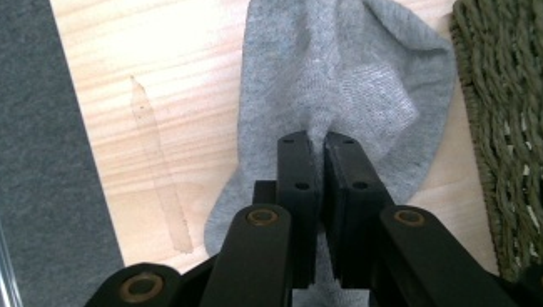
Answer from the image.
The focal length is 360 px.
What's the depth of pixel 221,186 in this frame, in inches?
7.0 inches
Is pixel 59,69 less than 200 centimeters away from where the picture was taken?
yes
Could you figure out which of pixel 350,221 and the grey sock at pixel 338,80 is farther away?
the grey sock at pixel 338,80
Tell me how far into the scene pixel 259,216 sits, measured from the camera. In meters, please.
0.079 meters
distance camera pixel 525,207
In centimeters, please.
13.6 centimeters
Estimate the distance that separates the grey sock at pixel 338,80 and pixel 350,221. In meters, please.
0.060 meters
